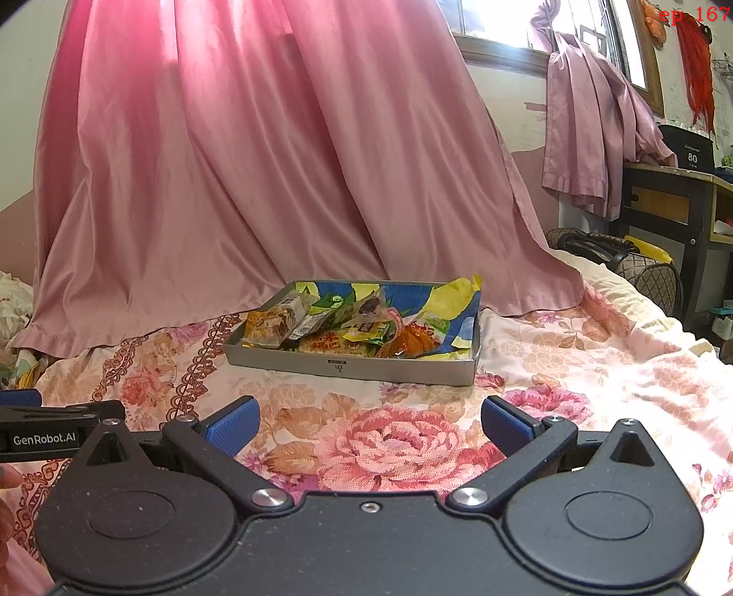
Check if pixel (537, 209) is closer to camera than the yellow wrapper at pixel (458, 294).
Nope
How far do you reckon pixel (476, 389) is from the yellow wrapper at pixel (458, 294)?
~233mm
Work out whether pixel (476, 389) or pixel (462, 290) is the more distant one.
Pixel (462, 290)
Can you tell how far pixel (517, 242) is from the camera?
~631mm
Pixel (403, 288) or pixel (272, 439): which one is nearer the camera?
Pixel (272, 439)
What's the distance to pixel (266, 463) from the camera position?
~314mm
